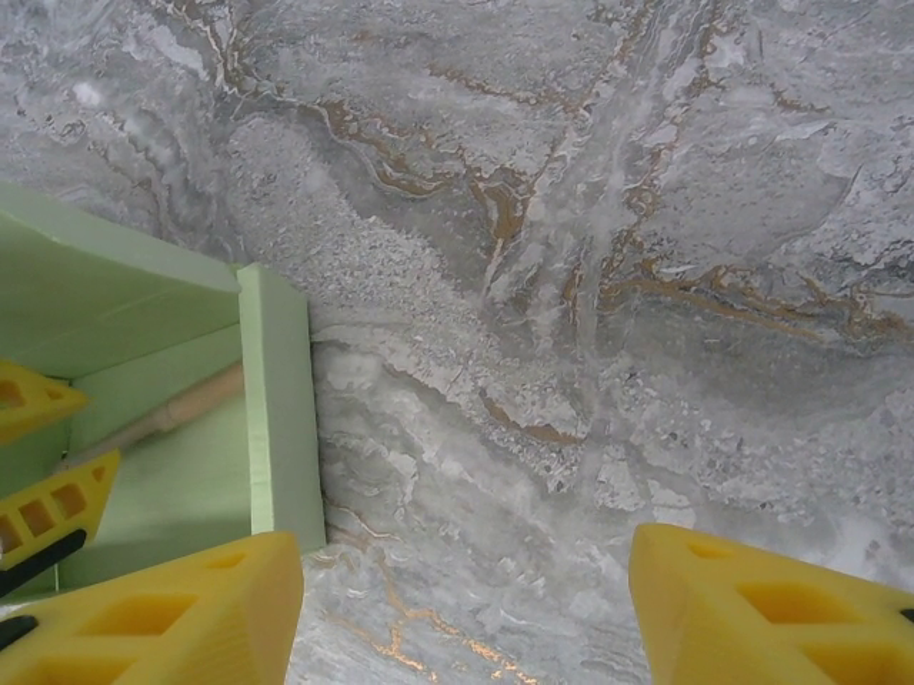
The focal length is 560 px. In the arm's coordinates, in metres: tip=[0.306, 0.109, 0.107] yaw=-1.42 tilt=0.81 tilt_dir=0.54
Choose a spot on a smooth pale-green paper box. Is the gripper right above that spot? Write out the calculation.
Smooth pale-green paper box: pixel (112, 310)
Where the gripper would land: (575, 533)
Offset right in the picture ≈ -0.153 m
Offset up in the picture ≈ 0.080 m
Picture right, in the arm's axes = (cos(yaw), sin(yaw)) = (cos(-1.42), sin(-1.42)) = (0.150, -0.989)
Picture up, in the arm's axes = (-sin(yaw), cos(yaw)) = (0.989, 0.150)
Move = offset right × picture right + offset up × picture up = -0.153 × (0.150, -0.989) + 0.080 × (0.989, 0.150) = (0.056, 0.163) m
Target = tip + move = (0.306, 0.109) + (0.056, 0.163) = (0.362, 0.272) m
Length of the move = √(0.056² + 0.163²) = 0.172 m
Lined up (within 0.02 m)? 0.172 ≥ 0.02, so no
